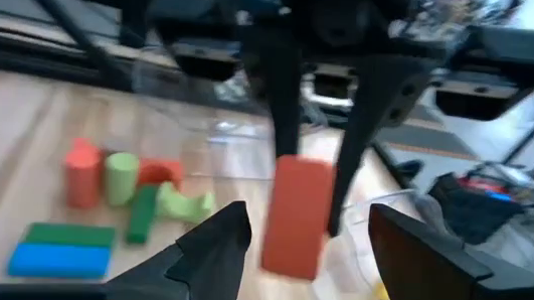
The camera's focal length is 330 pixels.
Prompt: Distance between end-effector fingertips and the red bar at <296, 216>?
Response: Distance is 0.6 centimeters.

